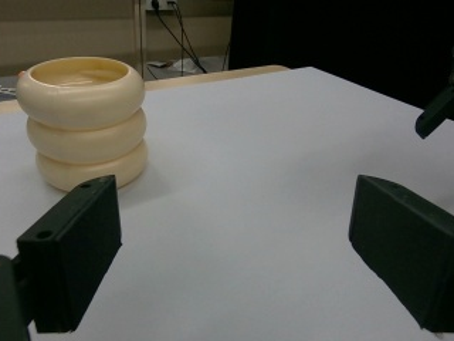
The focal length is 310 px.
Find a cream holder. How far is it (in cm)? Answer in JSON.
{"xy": [80, 93], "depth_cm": 22.4}
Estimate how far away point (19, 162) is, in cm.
30.4
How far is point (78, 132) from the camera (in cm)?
23.5
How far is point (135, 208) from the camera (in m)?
0.264
